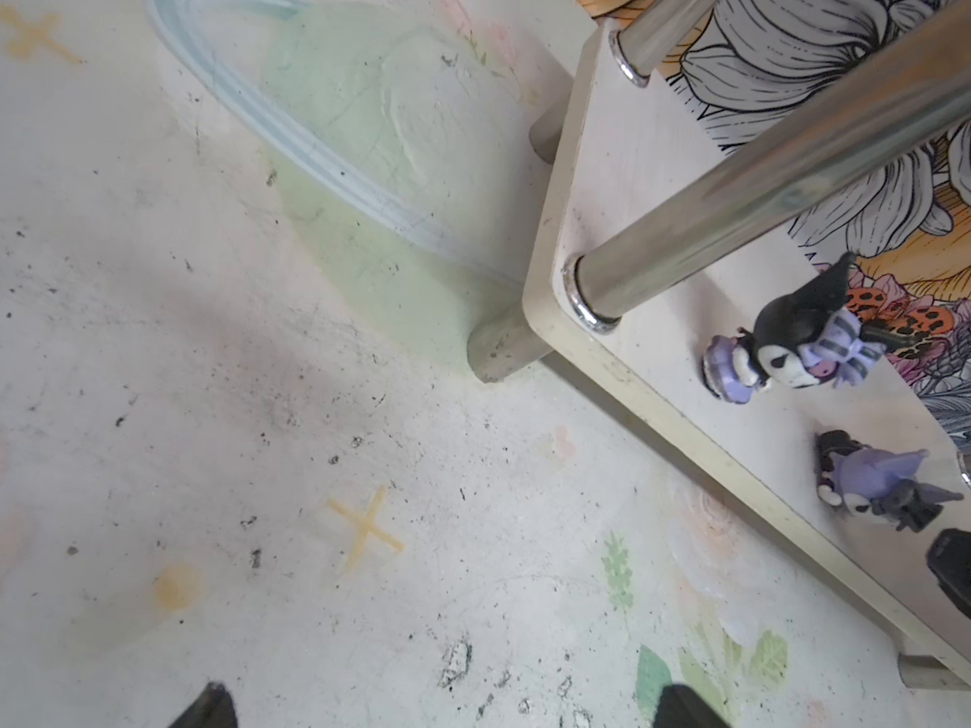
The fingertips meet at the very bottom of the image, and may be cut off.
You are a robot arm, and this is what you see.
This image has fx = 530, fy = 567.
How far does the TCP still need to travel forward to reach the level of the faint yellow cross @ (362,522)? 9.5 cm or so.
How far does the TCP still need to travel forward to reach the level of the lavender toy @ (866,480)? 14.8 cm or so.
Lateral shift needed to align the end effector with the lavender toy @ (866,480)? Just about 19.9 cm to the right.
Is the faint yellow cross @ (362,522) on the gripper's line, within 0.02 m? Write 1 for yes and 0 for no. 0
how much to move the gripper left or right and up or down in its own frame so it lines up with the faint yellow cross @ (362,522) It's 3.0 cm to the left and 3.0 cm down in the gripper's frame.
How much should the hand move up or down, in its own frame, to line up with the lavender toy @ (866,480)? The up/down move of the end effector in its own frame that lines it up with the lavender toy @ (866,480) is 4.9 cm down.
